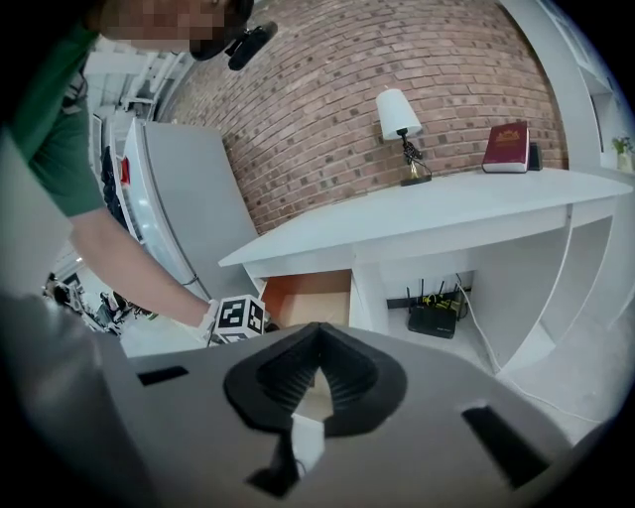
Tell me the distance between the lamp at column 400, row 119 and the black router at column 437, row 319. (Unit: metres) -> Close to 0.959 m.
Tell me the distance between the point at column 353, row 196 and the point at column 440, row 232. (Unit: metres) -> Close to 0.503 m.
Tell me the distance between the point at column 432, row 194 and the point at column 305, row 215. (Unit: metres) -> Close to 0.511 m.
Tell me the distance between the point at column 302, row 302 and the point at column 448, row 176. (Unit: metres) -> Close to 0.774 m.
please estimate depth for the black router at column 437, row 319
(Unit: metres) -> The black router at column 437, row 319 sits about 0.654 m away.
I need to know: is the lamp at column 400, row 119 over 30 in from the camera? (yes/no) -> no
